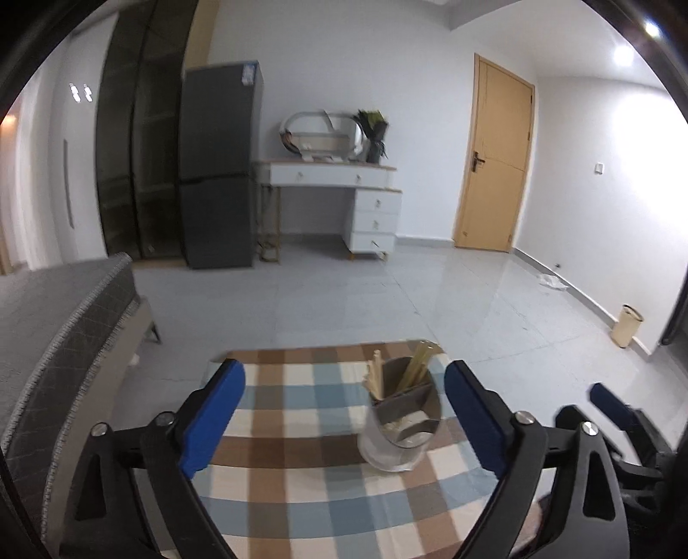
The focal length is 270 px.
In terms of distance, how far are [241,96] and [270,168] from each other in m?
0.513

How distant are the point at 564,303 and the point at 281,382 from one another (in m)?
2.401

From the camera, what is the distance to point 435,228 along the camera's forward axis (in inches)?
96.42

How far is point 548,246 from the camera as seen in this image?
2.206 metres

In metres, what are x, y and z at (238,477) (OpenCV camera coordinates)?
(-0.170, 0.298, 0.328)

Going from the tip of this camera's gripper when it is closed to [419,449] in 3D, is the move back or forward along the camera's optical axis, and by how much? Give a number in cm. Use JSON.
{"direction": "forward", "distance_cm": 19.7}

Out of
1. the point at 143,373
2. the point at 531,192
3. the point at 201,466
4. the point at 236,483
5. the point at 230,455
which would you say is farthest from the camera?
the point at 531,192

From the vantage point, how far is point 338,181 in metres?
1.601

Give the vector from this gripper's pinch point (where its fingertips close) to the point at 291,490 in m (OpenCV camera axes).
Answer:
(-0.080, 0.274, 0.195)

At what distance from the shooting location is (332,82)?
1.599m

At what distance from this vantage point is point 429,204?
2.307 meters

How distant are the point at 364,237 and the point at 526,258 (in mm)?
2082

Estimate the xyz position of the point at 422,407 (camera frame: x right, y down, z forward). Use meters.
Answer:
(0.128, 0.185, 0.388)

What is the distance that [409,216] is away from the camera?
2336 mm

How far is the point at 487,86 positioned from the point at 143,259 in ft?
11.262

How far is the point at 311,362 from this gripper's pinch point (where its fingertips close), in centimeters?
47.7

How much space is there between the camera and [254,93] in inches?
46.35

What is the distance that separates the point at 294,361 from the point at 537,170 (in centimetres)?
316.8

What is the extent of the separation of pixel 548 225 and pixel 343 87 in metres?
2.437

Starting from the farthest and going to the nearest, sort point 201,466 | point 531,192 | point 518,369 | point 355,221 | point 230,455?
point 531,192 → point 355,221 → point 518,369 → point 230,455 → point 201,466

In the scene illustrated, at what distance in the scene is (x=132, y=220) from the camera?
4.687 feet

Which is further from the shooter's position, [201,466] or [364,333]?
[364,333]

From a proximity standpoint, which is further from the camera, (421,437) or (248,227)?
(248,227)

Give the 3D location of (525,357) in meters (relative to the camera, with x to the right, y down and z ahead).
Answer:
(0.969, 0.338, 1.137)

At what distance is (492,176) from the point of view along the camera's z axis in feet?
7.311

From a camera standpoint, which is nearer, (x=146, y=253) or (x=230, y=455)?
(x=230, y=455)

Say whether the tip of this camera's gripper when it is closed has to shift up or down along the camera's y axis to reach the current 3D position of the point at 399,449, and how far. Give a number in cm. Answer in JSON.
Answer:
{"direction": "down", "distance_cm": 18.0}
